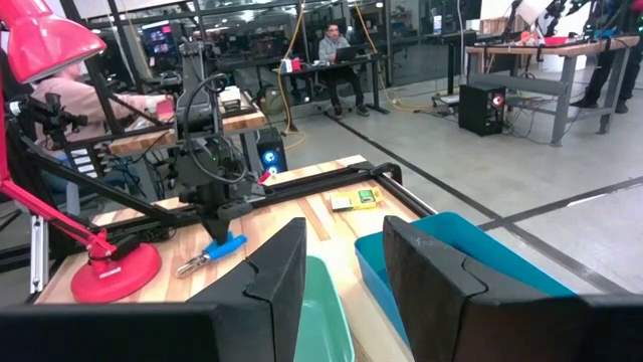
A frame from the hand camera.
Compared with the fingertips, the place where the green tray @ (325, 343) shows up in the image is lower.
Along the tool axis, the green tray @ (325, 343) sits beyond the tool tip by 0.224 m.
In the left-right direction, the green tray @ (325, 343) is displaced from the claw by 0.004 m left.
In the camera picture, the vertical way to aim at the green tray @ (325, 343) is down.
